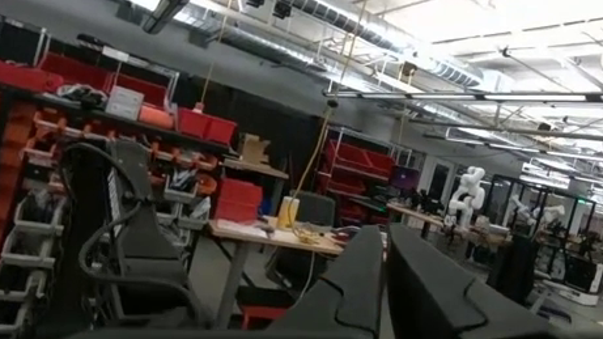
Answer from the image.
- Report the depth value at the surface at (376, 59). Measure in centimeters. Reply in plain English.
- The estimated depth of the surface at (376, 59) from the camera is 525.7 cm.
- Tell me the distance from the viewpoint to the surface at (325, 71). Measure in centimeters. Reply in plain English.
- The surface at (325, 71) has a depth from the camera of 537.1 cm.
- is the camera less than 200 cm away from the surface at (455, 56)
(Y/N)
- N
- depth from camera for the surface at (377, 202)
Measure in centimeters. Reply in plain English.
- The camera is separated from the surface at (377, 202) by 470.0 cm.
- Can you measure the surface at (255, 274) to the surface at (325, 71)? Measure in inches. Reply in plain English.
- The surface at (255, 274) and the surface at (325, 71) sit about 117.6 in from each other.
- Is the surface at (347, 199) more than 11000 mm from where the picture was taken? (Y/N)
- N
